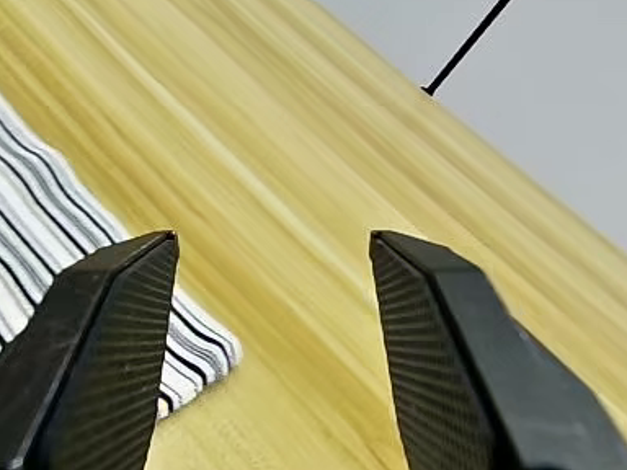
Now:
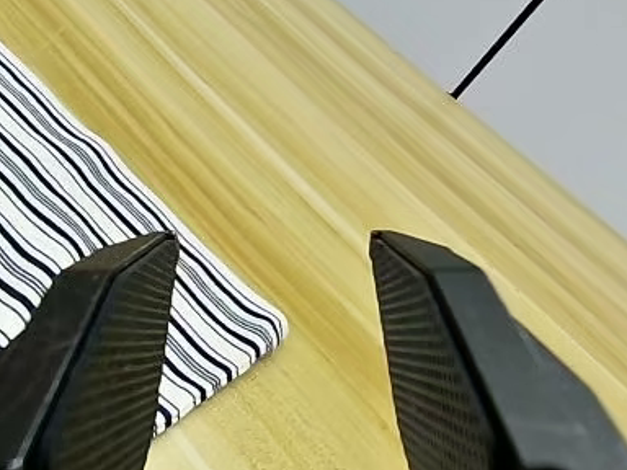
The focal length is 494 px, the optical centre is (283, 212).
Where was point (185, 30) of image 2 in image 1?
[140, 25]
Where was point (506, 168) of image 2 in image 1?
[479, 162]
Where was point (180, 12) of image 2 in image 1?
[136, 7]
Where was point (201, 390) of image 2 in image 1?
hidden
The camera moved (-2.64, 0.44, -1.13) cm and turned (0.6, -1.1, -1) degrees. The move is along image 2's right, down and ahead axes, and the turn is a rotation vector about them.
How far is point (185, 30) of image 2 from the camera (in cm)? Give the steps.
In image 1: (140, 25)
Lens distortion: small
Without the rotation = (140, 25) rotated by (-0.6, 1.1, 1) degrees = (154, 29)
Disparity in x = 154 − 185 = -31 px
Pixels from centre = 154 − 283 = -129 px
Depth = (focal length × move right − pixels from centre × move ahead) / disparity = (494 × (-2.64) − (-129) × (-1.13)) / (-31) = (-1304.16 − 145.77) / (-31) = -1449.93 / (-31) = 46.8 cm
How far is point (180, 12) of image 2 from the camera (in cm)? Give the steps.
In image 1: (136, 7)
Lens distortion: small
Without the rotation = (136, 7) rotated by (-0.6, 1.1, 1) degrees = (150, 12)
Disparity in x = 150 − 180 = -30 px
Pixels from centre = 150 − 283 = -133 px
Depth = (focal length × move right − pixels from centre × move ahead) / disparity = (494 × (-2.64) − (-133) × (-1.13)) / (-30) = (-1304.16 − 150.29) / (-30) = -1454.45 / (-30) = 48.5 cm
